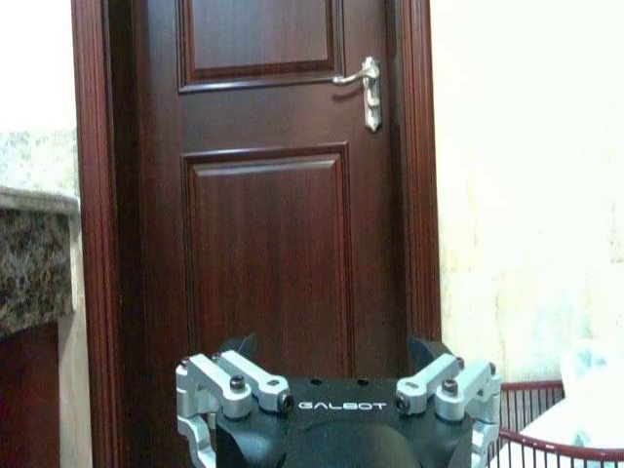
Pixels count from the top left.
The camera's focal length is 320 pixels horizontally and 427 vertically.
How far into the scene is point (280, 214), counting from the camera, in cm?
Around 86.6 cm.
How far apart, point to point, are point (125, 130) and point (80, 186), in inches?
roughly 5.9 in
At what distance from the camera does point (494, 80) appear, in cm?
Its depth is about 76.2 cm.
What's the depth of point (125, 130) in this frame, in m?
It's about 0.807 m away.
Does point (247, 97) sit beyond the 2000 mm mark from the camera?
No.
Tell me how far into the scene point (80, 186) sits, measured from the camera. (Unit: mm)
That's 742 mm.
